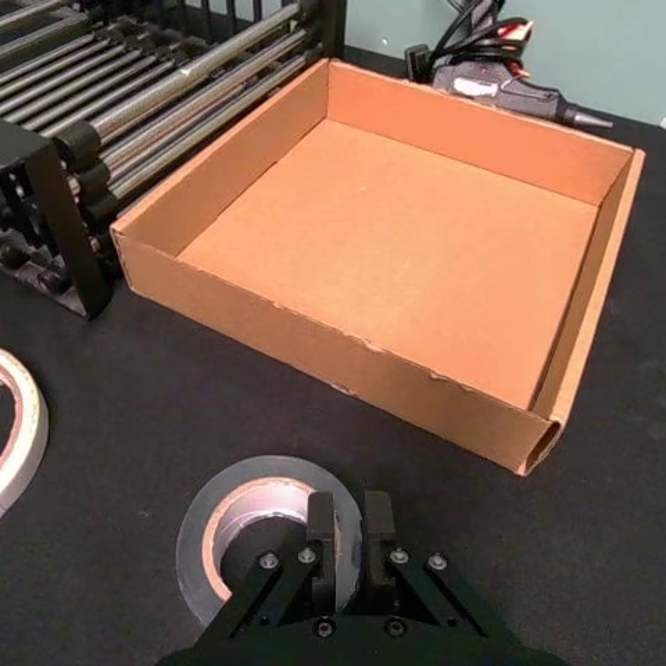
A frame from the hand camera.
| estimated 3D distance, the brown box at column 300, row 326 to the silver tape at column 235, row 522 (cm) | 8 |
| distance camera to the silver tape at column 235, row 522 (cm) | 19 |
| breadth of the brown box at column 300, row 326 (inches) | 8 |
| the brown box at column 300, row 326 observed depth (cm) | 22 |
